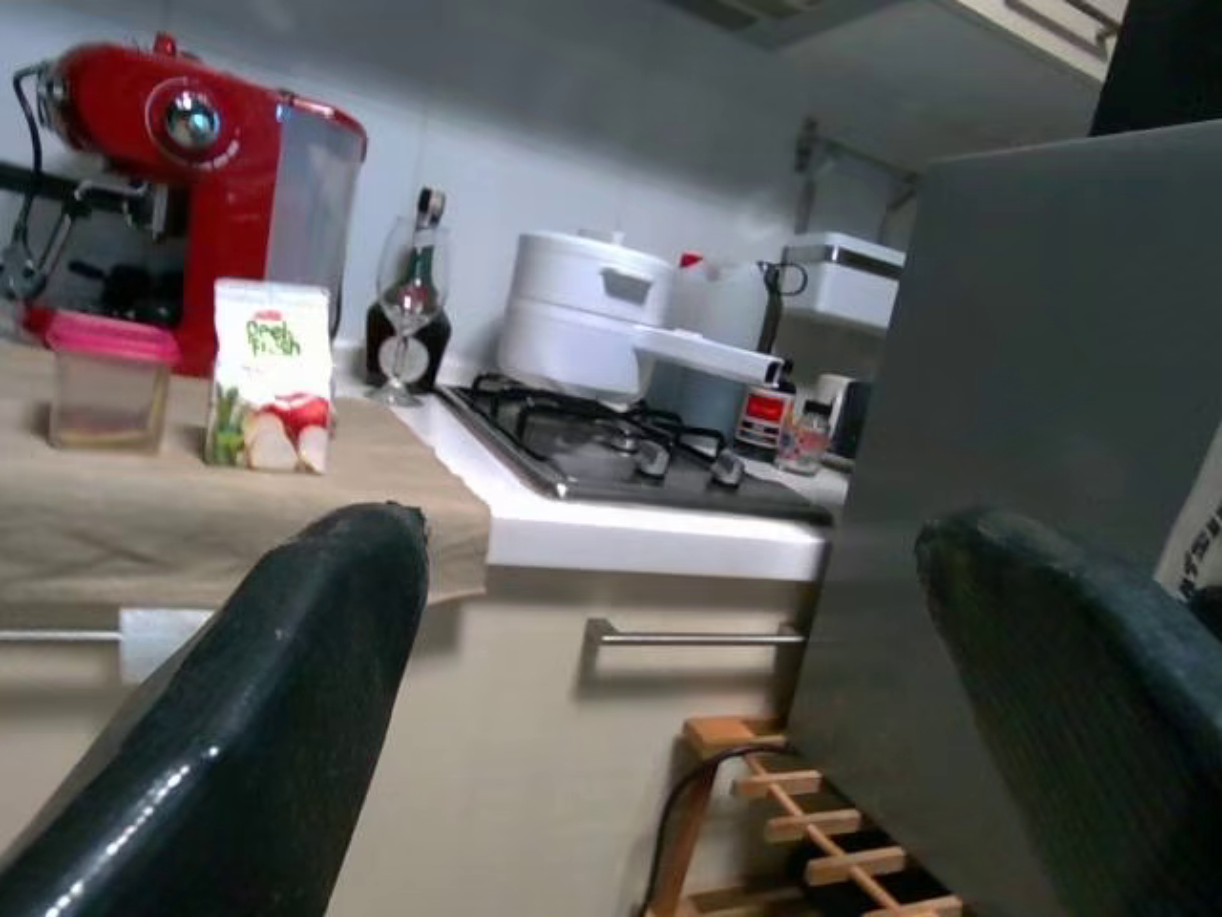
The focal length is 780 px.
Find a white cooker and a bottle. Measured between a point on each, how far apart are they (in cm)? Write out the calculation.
White cooker: pixel (587, 333), depth ≈ 85.0 cm
Bottle: pixel (808, 430), depth ≈ 98.9 cm
Difference across the image ≈ 29.4 cm
Depth difference = 98.9 − 85.0 = 13.9 cm
Total distance = √(difference across the image² + depth difference²) = √(29.4² + 13.9²) = 32.5 cm
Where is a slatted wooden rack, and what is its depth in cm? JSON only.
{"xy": [825, 822], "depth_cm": 55.0}
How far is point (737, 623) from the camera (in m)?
0.643
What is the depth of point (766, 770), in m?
0.617
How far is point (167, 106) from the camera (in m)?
0.651
